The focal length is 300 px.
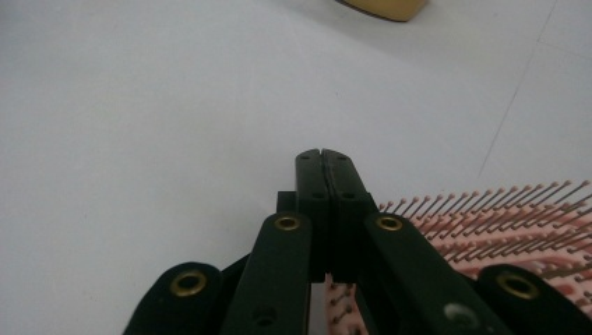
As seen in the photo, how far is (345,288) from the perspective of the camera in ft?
0.297

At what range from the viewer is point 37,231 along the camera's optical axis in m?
0.120

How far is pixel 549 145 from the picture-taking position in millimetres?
153

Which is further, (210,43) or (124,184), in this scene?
(210,43)

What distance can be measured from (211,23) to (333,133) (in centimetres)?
11.9

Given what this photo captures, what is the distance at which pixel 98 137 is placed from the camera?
146mm

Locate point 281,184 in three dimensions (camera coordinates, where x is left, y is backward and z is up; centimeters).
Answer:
(0.6, -13.5, -0.8)

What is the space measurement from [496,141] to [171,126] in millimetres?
165

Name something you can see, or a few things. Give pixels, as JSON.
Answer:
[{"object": "tan pot", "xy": [383, 6]}]

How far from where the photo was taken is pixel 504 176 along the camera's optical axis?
5.60 inches

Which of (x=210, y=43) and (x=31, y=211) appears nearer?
(x=31, y=211)

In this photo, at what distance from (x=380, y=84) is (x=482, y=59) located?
0.243 feet

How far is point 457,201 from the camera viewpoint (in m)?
0.133

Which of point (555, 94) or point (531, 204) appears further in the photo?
point (555, 94)

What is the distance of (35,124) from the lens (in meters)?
0.149

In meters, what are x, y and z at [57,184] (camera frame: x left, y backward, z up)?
(0.104, -0.132, -0.008)

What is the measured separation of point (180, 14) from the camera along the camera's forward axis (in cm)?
20.6

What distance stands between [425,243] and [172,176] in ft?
0.362
